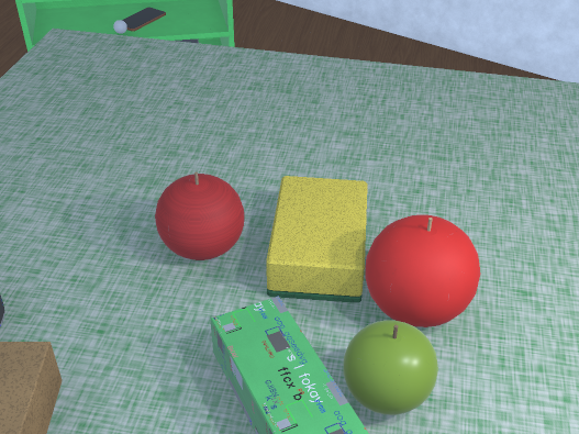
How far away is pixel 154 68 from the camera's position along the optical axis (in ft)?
2.823

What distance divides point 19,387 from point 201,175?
0.705 ft

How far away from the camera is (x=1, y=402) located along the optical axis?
1.442 feet

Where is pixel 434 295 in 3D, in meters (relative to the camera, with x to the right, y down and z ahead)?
(0.099, 0.053, 0.496)

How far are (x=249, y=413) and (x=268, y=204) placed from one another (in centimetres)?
23.5

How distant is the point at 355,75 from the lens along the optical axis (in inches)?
33.62

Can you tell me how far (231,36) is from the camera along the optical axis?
2.345m

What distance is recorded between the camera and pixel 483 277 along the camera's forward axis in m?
0.586

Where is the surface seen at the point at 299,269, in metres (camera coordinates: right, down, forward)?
(0.007, 0.039, 0.547)

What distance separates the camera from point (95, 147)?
73.0cm

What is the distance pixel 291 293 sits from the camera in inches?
22.17

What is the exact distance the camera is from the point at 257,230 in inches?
24.88

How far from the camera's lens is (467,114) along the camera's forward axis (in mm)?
787

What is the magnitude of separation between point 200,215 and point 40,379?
16.7cm

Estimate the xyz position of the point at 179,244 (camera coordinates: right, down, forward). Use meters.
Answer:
(-0.084, 0.021, 0.568)
